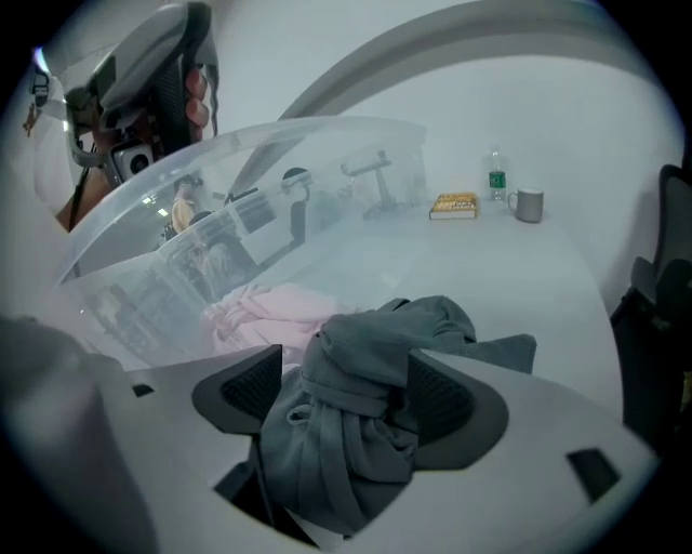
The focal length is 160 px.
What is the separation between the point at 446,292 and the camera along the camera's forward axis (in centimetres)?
26.7

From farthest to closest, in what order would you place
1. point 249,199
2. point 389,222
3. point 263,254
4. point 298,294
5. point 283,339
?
point 389,222 → point 263,254 → point 249,199 → point 298,294 → point 283,339

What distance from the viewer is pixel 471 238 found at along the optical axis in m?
0.361

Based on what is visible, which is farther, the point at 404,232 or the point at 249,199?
the point at 404,232

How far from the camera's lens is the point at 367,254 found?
48.5cm

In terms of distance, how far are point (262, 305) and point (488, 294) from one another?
0.422 metres

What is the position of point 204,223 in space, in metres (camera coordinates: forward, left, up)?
(0.375, 0.388, 0.138)

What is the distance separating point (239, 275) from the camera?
0.485 m

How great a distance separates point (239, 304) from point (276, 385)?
0.935ft

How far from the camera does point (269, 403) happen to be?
71 mm

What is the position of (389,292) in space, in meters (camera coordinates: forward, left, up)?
(0.325, -0.100, -0.043)

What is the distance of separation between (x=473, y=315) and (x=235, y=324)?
42.0 centimetres

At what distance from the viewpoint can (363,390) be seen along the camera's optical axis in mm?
126

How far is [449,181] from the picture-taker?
0.592m

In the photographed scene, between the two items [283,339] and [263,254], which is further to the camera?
[263,254]

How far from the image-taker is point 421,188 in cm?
70.1

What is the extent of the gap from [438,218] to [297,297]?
53.8cm

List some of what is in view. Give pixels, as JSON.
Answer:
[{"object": "grey garment", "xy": [433, 325]}]
